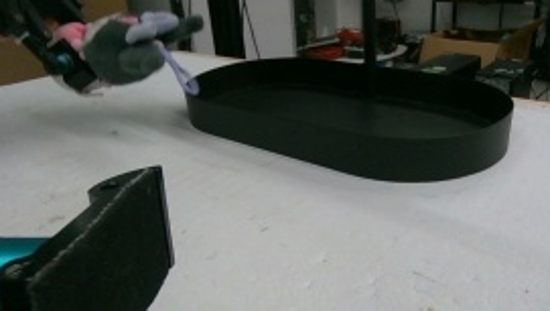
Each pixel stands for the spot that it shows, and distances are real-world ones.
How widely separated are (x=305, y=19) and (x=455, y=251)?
8.763 ft

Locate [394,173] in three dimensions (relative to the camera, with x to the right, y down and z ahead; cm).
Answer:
(7.5, 1.1, 26.7)

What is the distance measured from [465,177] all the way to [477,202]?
1.22 inches

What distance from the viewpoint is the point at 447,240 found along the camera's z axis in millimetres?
207

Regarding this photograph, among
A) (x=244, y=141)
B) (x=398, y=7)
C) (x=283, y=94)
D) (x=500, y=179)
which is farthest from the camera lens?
(x=398, y=7)

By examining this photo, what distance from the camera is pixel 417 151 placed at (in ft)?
0.845

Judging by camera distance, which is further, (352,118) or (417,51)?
(417,51)

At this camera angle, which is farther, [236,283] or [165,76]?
[165,76]

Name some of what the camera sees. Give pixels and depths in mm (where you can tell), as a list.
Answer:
- toy (126, 37): 350 mm
- tray (354, 120)

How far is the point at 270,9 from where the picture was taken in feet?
7.012

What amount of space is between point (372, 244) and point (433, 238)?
0.031 meters

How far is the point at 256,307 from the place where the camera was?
7.18 inches

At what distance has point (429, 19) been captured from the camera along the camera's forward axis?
2.990 m

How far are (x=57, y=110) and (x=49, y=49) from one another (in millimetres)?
128

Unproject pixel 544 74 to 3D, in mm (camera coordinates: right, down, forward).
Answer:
(1471, -446, 2255)

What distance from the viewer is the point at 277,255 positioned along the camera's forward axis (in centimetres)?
21.4

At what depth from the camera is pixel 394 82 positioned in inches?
15.97

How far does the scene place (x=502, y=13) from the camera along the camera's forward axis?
105.58 inches
